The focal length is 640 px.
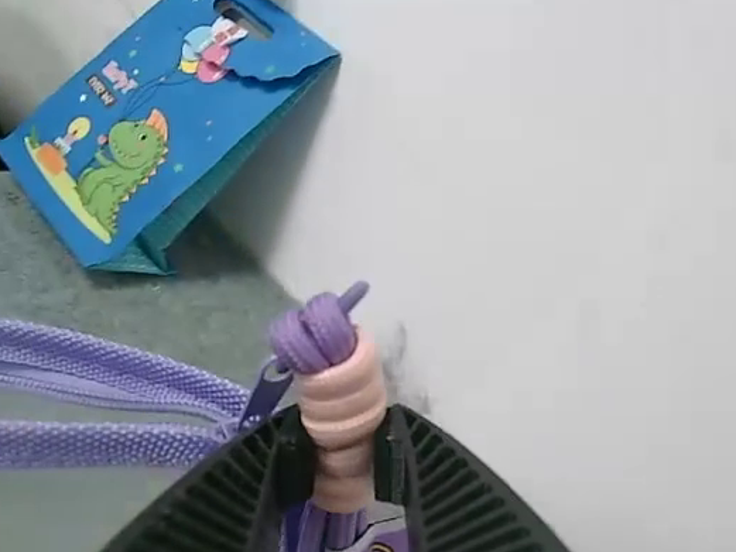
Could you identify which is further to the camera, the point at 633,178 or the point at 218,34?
the point at 218,34

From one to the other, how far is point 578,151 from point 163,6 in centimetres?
38.0

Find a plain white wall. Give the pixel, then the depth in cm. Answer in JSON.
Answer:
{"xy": [558, 171], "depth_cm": 40.8}

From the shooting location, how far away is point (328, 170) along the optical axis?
53.1 centimetres

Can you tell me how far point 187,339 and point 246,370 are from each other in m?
0.05

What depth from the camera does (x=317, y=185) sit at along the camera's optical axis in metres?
0.54

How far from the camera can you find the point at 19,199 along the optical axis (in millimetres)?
557

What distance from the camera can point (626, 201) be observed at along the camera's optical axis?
38.4 centimetres

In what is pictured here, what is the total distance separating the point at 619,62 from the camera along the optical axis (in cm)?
37.5

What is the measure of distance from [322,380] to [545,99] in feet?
1.12

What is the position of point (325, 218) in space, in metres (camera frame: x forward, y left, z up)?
(0.543, 0.036, 0.049)

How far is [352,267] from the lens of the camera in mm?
534

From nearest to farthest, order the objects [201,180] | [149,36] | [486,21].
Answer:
[486,21]
[201,180]
[149,36]

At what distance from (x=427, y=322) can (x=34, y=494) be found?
0.926 feet

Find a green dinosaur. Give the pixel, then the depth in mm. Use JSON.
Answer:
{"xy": [156, 129], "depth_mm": 520}

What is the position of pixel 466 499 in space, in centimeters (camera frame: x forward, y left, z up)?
(9.7, -1.5, -3.4)

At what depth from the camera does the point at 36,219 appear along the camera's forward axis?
54.2 cm

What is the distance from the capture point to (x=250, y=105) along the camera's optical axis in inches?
19.72

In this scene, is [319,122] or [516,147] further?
[319,122]
